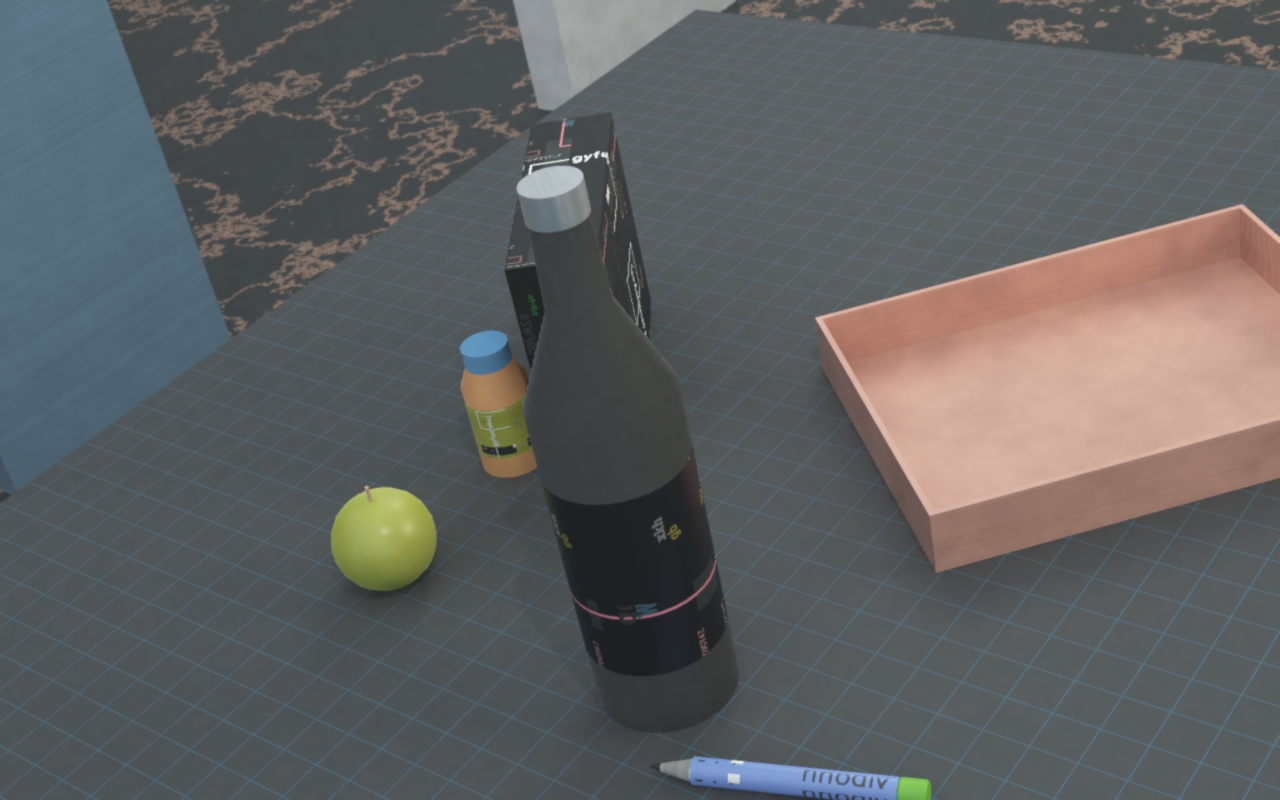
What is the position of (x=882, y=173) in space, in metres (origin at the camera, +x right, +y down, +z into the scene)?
(0.188, -0.175, 1.378)

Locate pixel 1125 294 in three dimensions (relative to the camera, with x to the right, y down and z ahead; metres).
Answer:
(0.319, -0.069, 1.169)

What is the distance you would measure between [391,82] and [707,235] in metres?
2.65

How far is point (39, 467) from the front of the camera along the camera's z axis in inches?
108.50

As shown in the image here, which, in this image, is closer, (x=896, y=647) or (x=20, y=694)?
(x=896, y=647)

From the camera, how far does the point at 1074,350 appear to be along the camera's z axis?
112.7cm

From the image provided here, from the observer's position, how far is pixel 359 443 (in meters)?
1.20

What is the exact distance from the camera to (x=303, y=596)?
1068 millimetres

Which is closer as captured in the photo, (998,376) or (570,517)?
(570,517)

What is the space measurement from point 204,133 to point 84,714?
2976mm

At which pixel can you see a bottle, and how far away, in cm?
(496, 404), 110.1 cm

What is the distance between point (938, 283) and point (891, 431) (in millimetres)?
178

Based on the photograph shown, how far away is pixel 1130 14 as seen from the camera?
3460 millimetres

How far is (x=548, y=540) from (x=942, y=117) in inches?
22.39

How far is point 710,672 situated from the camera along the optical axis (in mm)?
908

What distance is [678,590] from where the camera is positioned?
871mm

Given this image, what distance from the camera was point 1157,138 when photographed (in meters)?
1.34

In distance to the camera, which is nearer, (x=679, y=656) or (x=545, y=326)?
(x=545, y=326)
